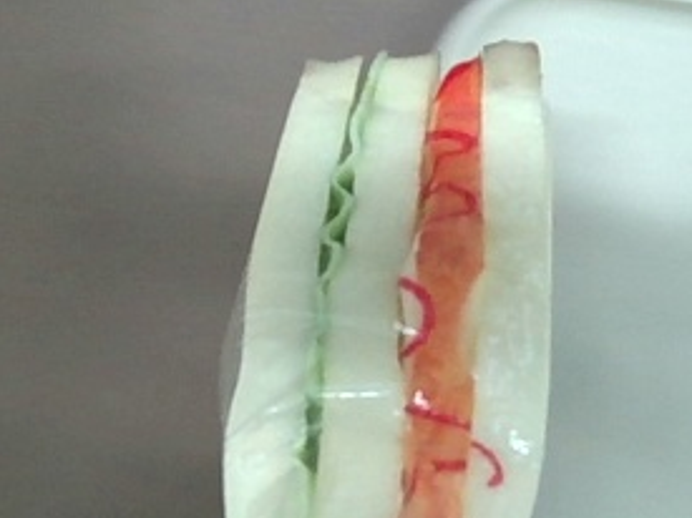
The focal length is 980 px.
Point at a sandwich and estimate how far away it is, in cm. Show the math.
Pixel: (386, 385)
Edges: (225, 490), (537, 490)
Span in the image = 537 - 225 = 312 px
Physical span ~ 4.3 cm
Distance from the camera = focal length * physical span / span in the image = 980 * 4.3 / 312 = 13.5 cm
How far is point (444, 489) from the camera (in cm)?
13.2
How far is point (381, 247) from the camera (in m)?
0.157
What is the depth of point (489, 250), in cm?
15.6
